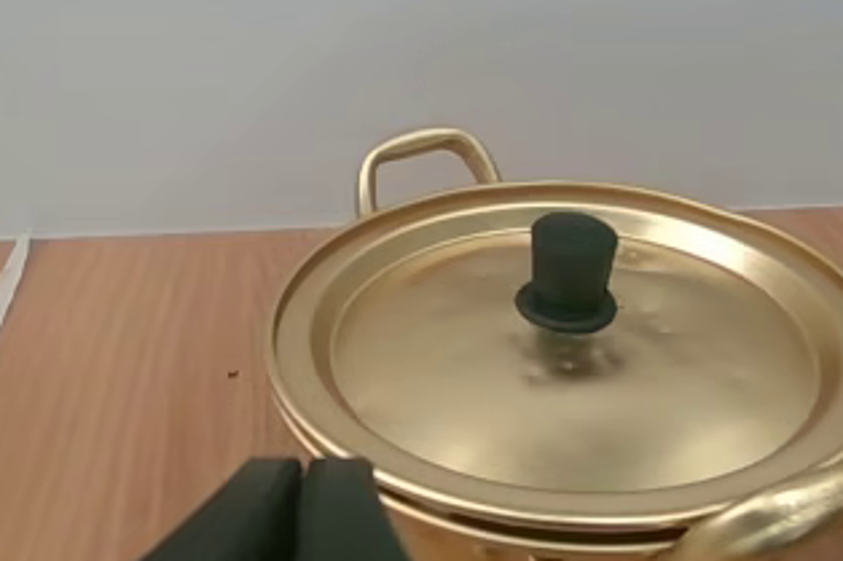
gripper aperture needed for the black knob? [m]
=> ~0.021 m.
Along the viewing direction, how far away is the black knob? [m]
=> ~0.284 m.
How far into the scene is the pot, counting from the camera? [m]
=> ~0.262 m.
